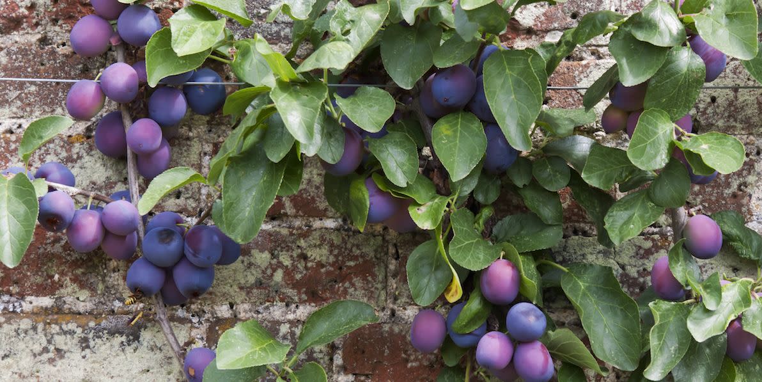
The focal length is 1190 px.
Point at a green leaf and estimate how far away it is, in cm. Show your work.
Pixel: (605, 313)
Endpoints: (578, 263), (634, 369)
Size in the image = √((634 − 578)² + (369 − 263)²) = 120 px
True size ≈ 9.6 cm
Depth = focal length × true size ÷ size in the image = 1190 × 9.6 ÷ 120 = 95.2 cm
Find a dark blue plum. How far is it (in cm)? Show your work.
Pixel: (497, 151)
Endpoints: (493, 123), (501, 173)
Size in the image = √((501 − 493)² + (173 − 123)²) = 51 px
True size ≈ 4.2 cm
Depth = focal length × true size ÷ size in the image = 1190 × 4.2 ÷ 51 = 98.0 cm
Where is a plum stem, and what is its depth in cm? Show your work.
Pixel: (141, 227)
Endpoints: (116, 47), (179, 366)
Size in the image = √((179 − 116)² + (366 − 47)²) = 325 px
True size ≈ 28.2 cm
Depth = focal length × true size ÷ size in the image = 1190 × 28.2 ÷ 325 = 103.3 cm
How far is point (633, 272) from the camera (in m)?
1.047
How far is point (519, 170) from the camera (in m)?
1.004
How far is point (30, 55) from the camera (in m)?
1.076
